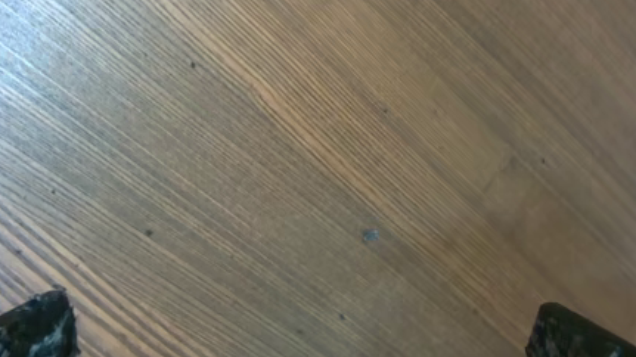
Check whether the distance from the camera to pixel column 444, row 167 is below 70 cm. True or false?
True.
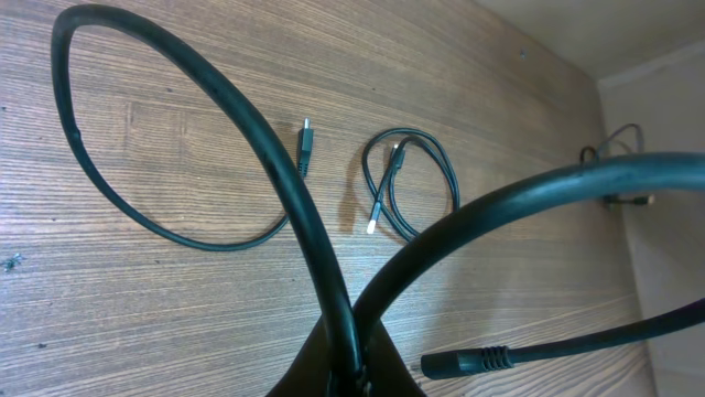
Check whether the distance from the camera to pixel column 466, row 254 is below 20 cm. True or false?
False.
